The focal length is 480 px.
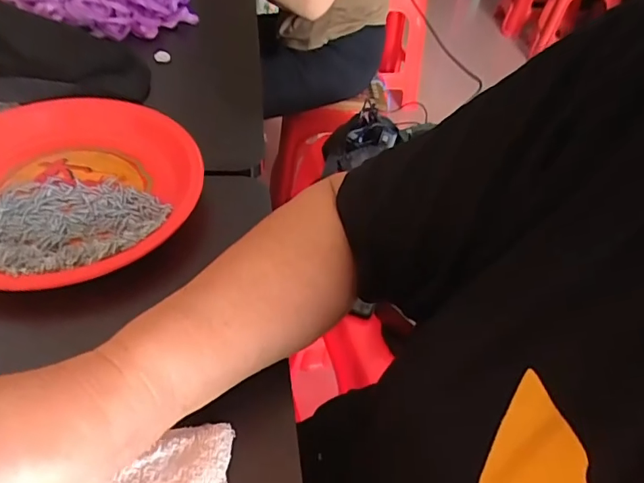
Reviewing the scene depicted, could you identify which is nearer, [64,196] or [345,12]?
[64,196]

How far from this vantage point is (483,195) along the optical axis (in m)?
0.244

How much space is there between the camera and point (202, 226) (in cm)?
39.2

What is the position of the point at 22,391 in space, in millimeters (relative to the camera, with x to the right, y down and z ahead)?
(-110, 55, 171)

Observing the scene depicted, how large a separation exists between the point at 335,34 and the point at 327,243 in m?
0.896

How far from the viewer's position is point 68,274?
0.335 meters

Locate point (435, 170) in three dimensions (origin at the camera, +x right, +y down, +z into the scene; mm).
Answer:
(64, -41, 279)

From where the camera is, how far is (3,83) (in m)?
0.477

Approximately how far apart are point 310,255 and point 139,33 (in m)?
0.537

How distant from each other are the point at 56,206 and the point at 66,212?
0.042 feet

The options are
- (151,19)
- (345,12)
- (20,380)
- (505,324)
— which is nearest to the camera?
(20,380)

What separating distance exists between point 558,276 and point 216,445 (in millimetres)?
189

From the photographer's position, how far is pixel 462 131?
26.8cm

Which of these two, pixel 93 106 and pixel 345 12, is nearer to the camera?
pixel 93 106

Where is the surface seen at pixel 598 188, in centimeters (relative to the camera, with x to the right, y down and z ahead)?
(11.0, -2.1, 19.9)

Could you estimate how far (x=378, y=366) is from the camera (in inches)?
25.27

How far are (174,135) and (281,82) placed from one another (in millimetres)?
779

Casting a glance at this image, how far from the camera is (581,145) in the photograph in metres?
0.209

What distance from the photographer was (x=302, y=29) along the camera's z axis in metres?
1.080

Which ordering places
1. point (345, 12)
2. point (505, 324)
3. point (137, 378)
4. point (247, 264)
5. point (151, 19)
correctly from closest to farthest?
point (137, 378), point (505, 324), point (247, 264), point (151, 19), point (345, 12)

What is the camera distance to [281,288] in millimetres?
283

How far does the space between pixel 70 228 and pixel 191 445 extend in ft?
0.707

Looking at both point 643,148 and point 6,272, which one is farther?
point 6,272
